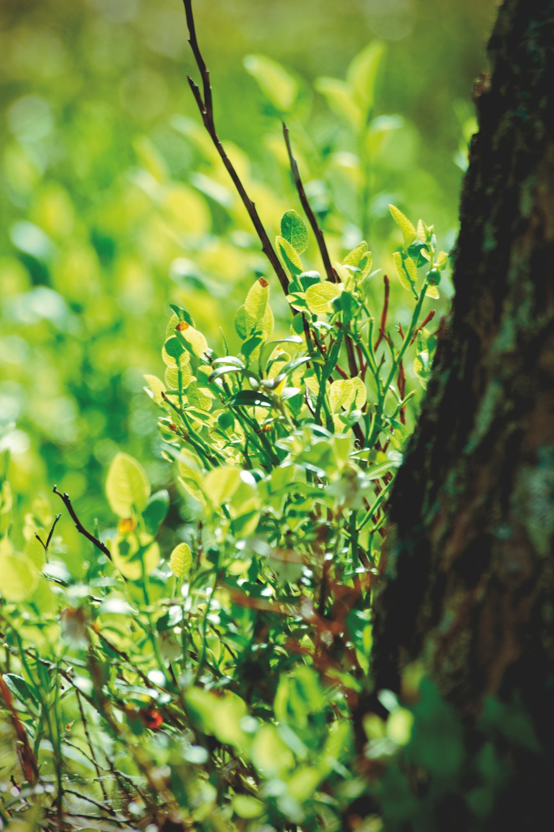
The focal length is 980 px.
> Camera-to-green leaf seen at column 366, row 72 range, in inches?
21.9 inches
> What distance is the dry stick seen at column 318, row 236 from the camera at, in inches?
16.9 inches
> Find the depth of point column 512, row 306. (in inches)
12.9 inches
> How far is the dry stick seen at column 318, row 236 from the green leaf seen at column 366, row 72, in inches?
6.8 inches
